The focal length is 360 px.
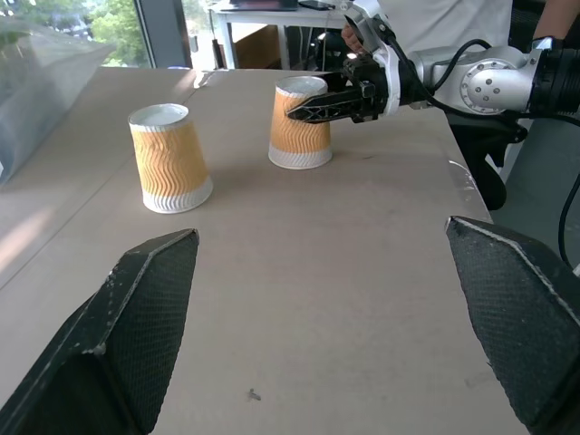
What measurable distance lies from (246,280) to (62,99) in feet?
1.427

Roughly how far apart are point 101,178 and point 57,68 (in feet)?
0.756

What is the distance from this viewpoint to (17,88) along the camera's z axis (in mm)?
418

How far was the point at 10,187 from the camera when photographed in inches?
15.35

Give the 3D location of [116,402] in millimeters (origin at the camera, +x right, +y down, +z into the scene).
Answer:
(-30, 32, 61)

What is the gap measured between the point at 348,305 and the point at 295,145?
19.0 centimetres

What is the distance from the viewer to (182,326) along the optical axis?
89mm

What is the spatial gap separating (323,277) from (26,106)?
1.383 ft

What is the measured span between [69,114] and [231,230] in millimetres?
375

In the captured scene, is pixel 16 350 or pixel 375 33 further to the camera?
pixel 375 33

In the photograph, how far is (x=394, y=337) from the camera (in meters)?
0.240

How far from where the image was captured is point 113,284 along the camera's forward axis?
6.8cm

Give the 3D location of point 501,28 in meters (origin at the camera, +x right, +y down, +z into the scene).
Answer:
(0.570, -0.514, 0.947)

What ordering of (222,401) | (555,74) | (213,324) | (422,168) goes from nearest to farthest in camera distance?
(222,401), (213,324), (555,74), (422,168)

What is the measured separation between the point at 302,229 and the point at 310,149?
106mm

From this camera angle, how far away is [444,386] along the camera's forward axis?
212 mm

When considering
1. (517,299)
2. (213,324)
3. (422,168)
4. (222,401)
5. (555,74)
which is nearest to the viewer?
(517,299)

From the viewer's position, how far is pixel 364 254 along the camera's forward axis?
0.304 metres

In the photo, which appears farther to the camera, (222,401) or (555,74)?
(555,74)

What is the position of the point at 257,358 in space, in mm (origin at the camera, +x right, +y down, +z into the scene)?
(-21, 91, 232)

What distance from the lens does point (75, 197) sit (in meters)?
0.374

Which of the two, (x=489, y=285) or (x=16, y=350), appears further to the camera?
(x=16, y=350)

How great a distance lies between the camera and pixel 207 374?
224 millimetres
